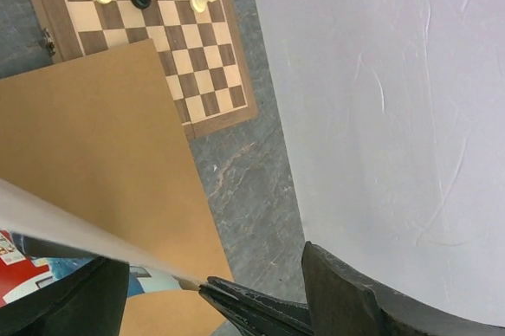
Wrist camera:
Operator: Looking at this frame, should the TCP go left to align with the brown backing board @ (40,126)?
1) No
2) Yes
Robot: 2
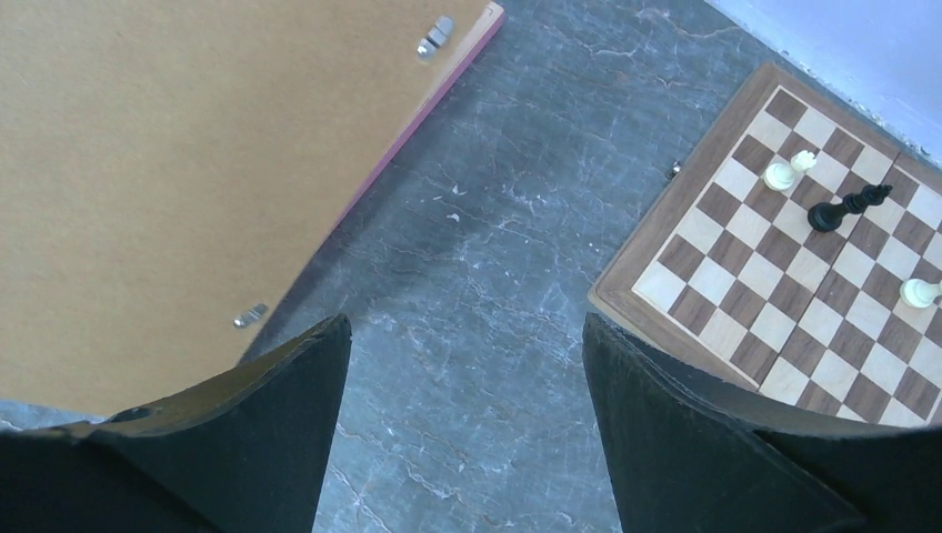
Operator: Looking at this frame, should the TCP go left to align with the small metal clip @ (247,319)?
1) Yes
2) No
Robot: 1
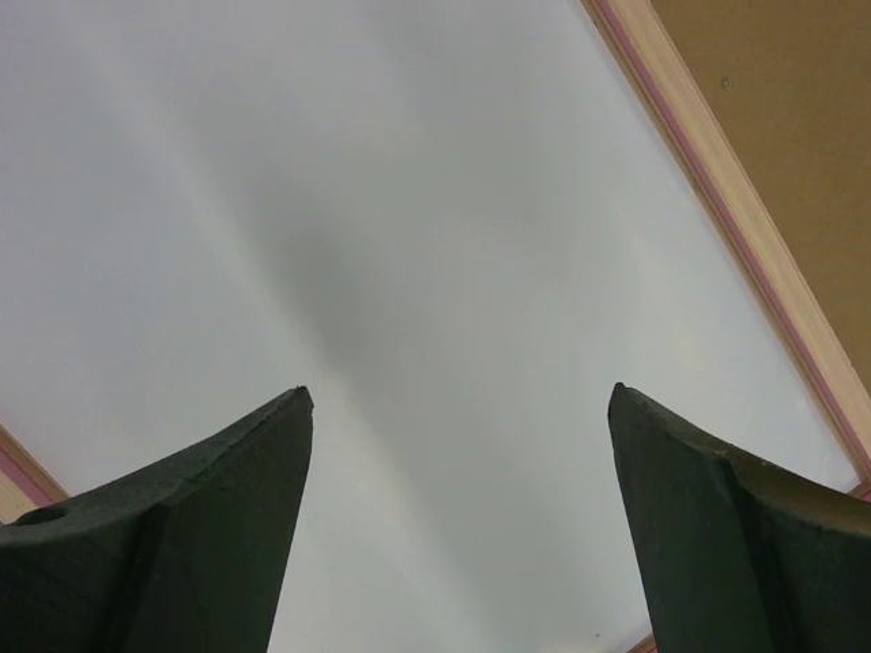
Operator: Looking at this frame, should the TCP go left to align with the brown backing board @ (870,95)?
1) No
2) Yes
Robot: 1
